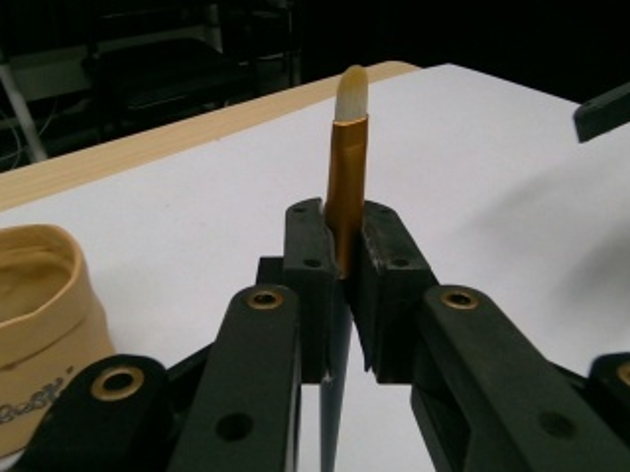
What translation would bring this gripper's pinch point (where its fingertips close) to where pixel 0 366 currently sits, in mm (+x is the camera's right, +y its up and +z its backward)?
(-129, -48, -49)

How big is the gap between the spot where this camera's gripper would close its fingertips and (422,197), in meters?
0.265

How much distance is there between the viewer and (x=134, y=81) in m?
1.101

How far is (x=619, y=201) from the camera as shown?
370 millimetres

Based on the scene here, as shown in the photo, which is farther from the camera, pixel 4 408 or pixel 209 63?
pixel 209 63

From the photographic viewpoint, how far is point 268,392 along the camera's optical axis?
5.5cm

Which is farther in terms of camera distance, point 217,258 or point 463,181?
point 463,181

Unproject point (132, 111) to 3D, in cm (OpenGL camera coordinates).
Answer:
(-45.8, 31.4, -106.4)

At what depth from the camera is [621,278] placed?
0.972 ft

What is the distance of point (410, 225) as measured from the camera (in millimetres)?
332

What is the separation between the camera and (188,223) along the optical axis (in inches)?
12.76

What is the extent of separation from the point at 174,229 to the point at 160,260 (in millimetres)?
34

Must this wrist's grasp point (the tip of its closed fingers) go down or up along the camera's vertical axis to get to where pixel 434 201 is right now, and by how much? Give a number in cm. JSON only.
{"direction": "up", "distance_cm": 3.1}

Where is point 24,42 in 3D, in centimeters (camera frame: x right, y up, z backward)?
(-106.3, 71.0, -153.7)

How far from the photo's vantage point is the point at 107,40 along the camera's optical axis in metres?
1.436

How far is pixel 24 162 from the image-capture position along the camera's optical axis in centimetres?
156.3

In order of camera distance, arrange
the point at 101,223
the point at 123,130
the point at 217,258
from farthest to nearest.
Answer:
the point at 123,130
the point at 101,223
the point at 217,258

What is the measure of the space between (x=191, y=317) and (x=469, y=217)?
0.225m

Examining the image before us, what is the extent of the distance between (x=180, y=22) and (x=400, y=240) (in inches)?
70.26

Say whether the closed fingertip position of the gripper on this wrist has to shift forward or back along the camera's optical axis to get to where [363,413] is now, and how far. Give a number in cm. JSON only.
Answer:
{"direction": "forward", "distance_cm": 10.2}

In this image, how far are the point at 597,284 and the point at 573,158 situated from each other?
0.186 metres

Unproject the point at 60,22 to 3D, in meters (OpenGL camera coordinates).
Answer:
(-0.957, 0.802, -1.579)

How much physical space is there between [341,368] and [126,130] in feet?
3.774

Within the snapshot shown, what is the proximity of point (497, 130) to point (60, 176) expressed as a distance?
447 mm

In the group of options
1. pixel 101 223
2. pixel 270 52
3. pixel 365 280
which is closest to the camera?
pixel 365 280

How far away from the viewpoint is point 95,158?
0.426m

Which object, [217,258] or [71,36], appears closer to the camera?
[217,258]
